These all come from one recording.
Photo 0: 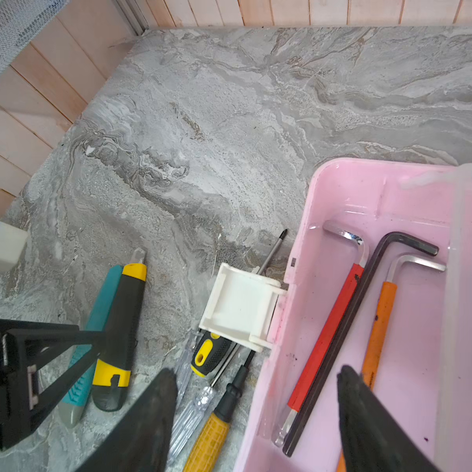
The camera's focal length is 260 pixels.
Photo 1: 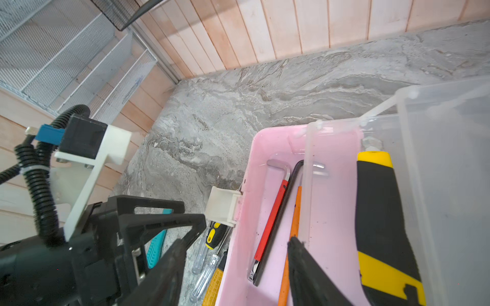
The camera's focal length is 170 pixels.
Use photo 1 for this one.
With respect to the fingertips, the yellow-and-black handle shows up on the right side of the frame.
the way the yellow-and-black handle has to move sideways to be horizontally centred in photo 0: right.
